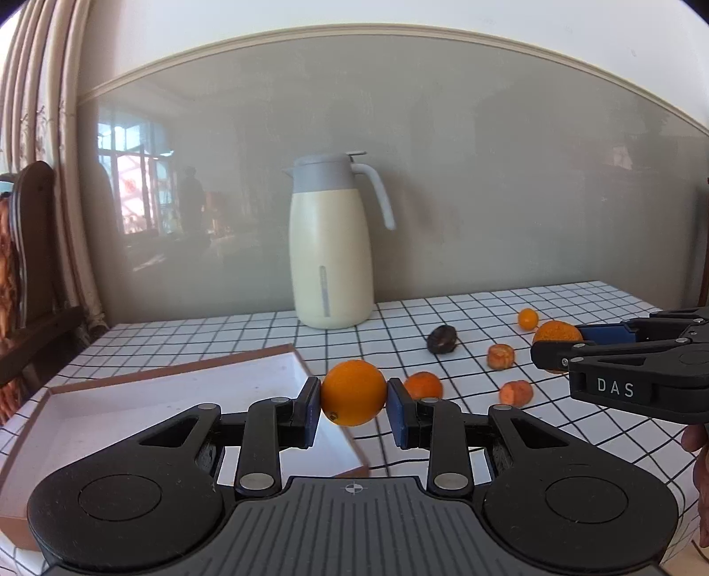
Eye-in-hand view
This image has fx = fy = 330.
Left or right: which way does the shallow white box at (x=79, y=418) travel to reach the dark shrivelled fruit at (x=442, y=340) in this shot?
Right
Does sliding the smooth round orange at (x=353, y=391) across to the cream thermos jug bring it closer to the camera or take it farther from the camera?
Farther
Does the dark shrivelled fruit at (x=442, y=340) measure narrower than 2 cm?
No
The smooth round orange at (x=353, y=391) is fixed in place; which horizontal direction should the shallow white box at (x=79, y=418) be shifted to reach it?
Right
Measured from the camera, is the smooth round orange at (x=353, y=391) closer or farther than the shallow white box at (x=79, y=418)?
Closer
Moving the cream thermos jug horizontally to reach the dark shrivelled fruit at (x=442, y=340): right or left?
Right
